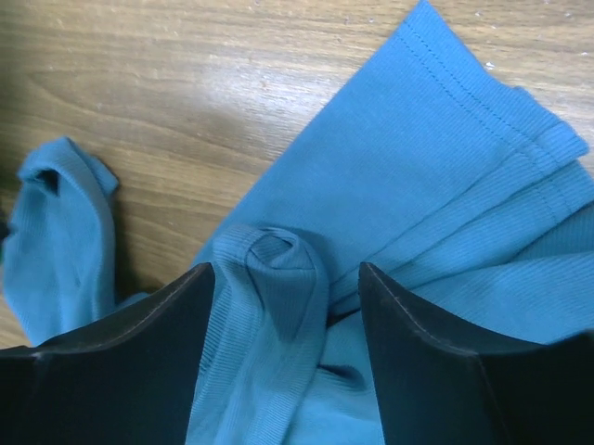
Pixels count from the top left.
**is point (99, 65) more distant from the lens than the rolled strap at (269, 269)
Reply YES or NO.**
YES

